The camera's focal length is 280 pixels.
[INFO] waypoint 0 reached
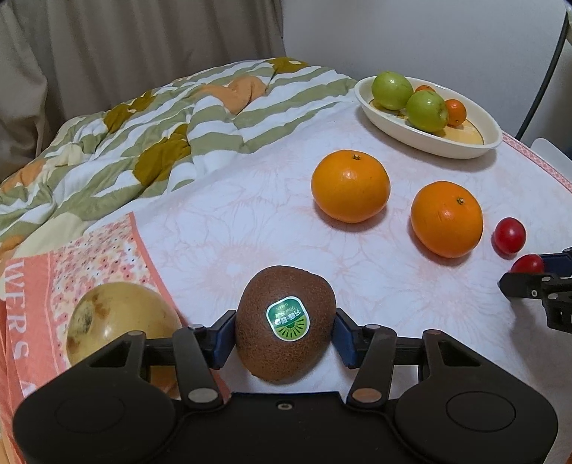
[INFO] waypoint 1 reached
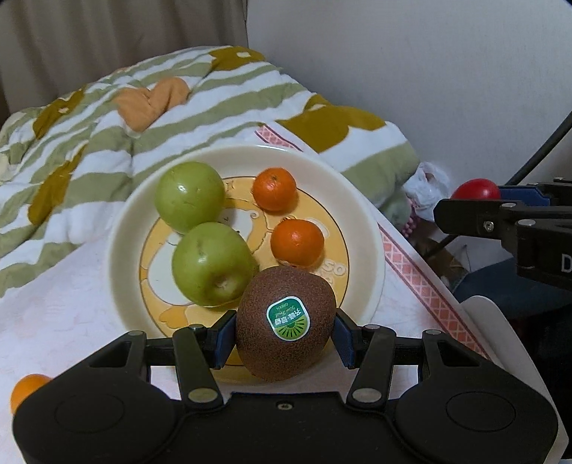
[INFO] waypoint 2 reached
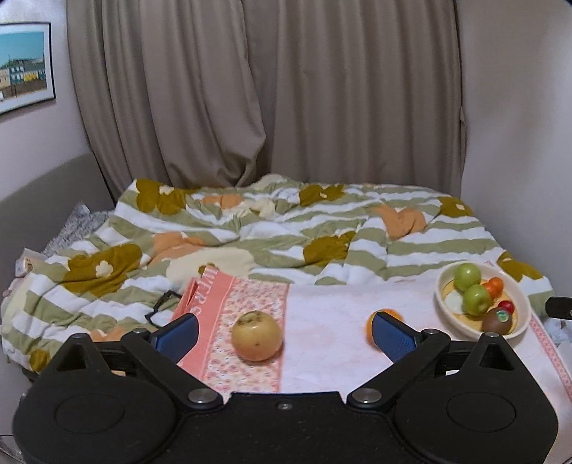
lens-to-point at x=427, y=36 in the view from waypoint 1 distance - 471mm.
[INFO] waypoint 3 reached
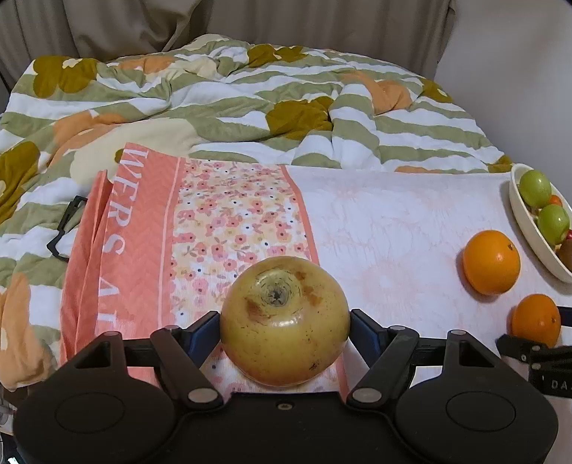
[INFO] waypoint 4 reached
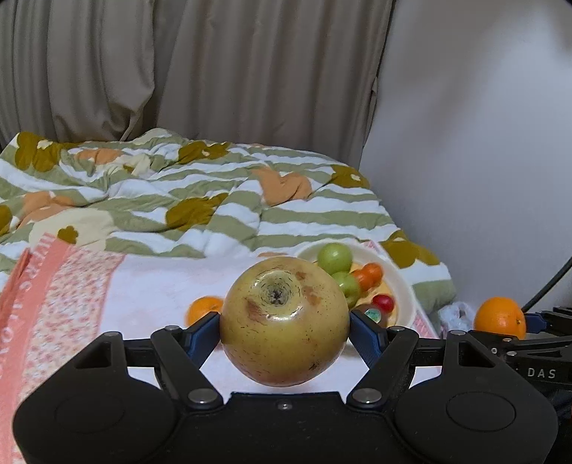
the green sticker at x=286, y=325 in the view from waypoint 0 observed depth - 122mm.
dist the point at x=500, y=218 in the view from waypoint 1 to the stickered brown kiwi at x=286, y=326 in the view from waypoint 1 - 109mm.
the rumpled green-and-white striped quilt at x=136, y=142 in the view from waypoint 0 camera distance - 682mm.
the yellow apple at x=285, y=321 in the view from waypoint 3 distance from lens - 118mm.
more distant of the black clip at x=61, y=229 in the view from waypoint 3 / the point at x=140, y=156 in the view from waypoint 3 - The black clip at x=61, y=229 in the view from waypoint 3.
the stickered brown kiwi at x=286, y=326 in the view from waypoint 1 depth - 121mm.
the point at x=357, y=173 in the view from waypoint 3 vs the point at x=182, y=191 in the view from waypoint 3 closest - The point at x=182, y=191 in the view from waypoint 3.
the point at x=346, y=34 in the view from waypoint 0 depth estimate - 910mm.
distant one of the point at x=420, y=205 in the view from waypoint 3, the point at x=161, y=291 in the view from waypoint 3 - The point at x=420, y=205 in the view from waypoint 3.
